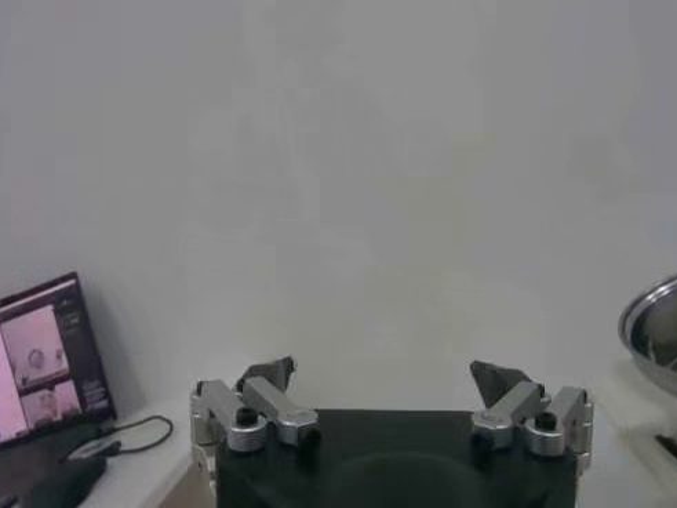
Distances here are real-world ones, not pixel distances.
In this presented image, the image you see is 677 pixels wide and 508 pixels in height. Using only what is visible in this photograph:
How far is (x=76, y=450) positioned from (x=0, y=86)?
2.008ft

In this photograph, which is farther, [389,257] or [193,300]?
[193,300]

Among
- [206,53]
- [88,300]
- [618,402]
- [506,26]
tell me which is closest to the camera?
[618,402]

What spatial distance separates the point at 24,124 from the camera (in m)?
0.80

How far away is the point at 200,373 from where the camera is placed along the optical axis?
77.4cm

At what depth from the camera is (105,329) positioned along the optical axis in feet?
2.63

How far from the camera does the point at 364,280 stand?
698 mm

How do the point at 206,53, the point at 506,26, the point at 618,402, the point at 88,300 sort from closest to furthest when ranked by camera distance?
1. the point at 618,402
2. the point at 506,26
3. the point at 206,53
4. the point at 88,300

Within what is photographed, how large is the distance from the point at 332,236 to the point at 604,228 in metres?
0.39

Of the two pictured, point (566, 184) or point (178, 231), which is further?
point (178, 231)

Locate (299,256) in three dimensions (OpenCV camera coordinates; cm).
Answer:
(-5.9, 0.3, 71.6)

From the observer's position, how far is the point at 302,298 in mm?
723

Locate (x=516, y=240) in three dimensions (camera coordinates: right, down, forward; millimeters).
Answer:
(257, -19, 640)

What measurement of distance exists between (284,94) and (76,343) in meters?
0.54

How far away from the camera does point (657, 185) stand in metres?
0.59

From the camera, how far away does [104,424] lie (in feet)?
2.48

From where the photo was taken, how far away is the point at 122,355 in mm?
800

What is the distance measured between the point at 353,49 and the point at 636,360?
21.21 inches

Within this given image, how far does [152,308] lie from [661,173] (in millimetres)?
799

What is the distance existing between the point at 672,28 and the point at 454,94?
0.933ft

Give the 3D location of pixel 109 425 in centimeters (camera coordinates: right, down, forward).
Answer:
(-36.6, 27.5, 74.5)

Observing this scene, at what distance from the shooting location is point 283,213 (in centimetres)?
71.4
